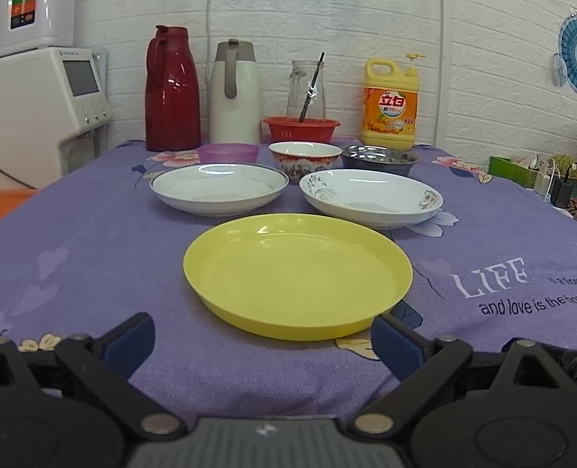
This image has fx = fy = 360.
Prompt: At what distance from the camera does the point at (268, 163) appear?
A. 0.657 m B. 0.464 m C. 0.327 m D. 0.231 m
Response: A

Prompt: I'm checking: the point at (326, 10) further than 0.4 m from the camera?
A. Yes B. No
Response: A

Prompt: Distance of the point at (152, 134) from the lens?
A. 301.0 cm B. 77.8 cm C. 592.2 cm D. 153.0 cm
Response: B

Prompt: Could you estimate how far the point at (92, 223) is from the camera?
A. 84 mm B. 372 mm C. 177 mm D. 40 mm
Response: B

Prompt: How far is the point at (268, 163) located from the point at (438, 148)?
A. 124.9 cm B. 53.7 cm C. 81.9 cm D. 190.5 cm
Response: B

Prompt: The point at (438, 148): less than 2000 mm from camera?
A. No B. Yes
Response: B

